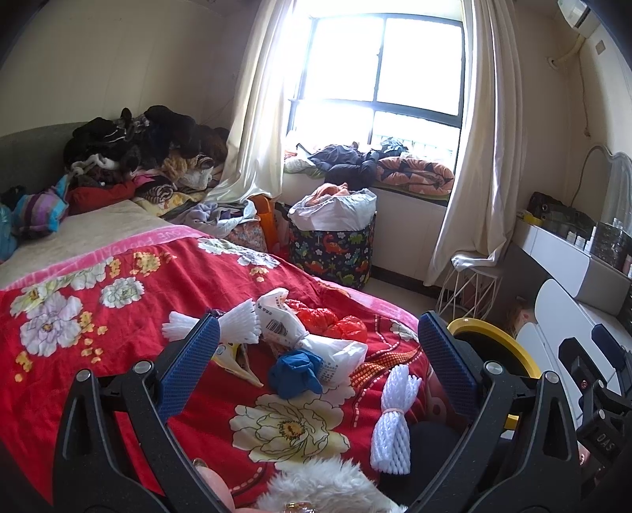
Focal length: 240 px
[request] What distance is the surface at column 160, row 124 from the camera at? [m] Digits only.
[reply] 1.314
[request] What's the depth of the surface at column 397, row 64 in this frame? [m] Digits only.
[reply] 1.820
[request] What is the distance between the camera and the surface at column 501, row 222? [m] Digits only.
[reply] 1.050
[request] Is the surface at column 376, row 350 nearer than 0.1 m to the camera or not? Return a boolean.
[reply] false
[request] The surface at column 346, row 135 — depth? [m] Digits only.
[reply] 2.274
[request] Depth reading at the surface at column 486, row 85? [m] Digits only.
[reply] 0.917
